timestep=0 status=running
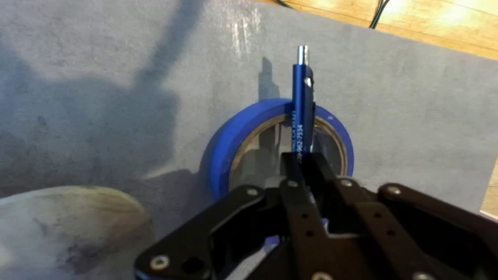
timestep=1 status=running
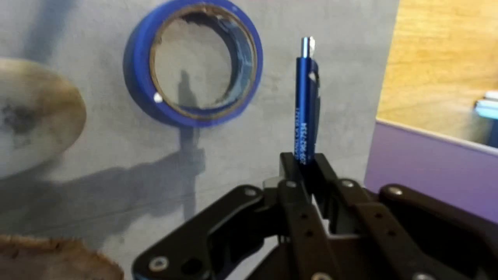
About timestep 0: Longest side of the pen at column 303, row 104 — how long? 6.2 centimeters
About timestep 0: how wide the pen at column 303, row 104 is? 1.2 centimeters
